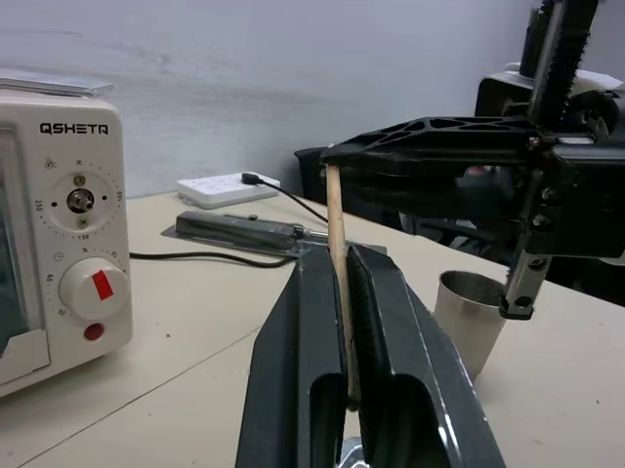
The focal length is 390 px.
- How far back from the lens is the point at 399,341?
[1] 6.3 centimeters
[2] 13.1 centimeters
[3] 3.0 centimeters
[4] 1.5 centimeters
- 1
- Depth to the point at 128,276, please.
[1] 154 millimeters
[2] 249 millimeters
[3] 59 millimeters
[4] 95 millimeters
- 2
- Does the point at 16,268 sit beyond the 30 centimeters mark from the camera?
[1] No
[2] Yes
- 1
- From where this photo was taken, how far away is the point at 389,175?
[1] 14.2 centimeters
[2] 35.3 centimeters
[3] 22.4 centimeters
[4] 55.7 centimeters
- 1
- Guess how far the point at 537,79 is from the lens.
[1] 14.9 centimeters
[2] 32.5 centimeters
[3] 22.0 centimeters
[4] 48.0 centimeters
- 1
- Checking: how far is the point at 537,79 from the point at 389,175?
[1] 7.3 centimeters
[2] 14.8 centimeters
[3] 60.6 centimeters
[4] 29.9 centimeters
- 1
